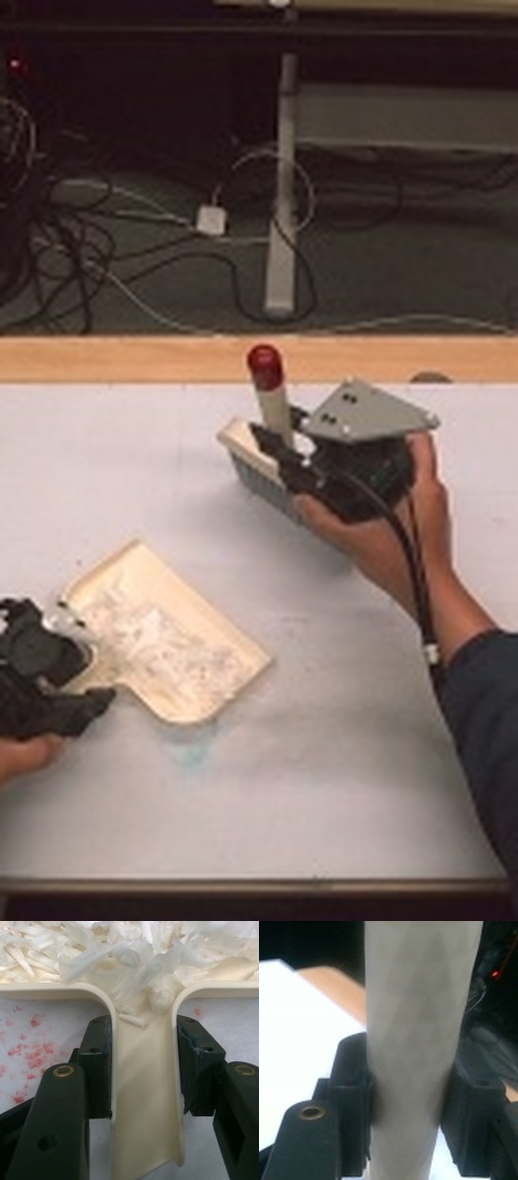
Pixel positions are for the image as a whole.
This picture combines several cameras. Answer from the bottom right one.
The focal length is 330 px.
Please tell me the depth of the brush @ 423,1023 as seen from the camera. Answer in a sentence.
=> The image puts the brush @ 423,1023 at a depth of 7.3 cm.
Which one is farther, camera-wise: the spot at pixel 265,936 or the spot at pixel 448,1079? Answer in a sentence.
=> From the camera's viewpoint, the farther of the spot at pixel 265,936 and the spot at pixel 448,1079 is the spot at pixel 265,936.
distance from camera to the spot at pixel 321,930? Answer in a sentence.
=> The estimated depth of the spot at pixel 321,930 from the camera is 134.1 cm.
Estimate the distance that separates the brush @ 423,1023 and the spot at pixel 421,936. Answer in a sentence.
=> The brush @ 423,1023 and the spot at pixel 421,936 sit about 1.9 cm from each other.
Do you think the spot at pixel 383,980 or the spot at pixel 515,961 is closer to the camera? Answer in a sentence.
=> Looking at the spot at pixel 383,980 and the spot at pixel 515,961, what sits nearer the lens is the spot at pixel 383,980.
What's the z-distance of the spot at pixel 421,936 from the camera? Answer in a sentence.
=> The depth of the spot at pixel 421,936 is 6.2 cm.
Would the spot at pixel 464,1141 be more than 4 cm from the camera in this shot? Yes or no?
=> yes
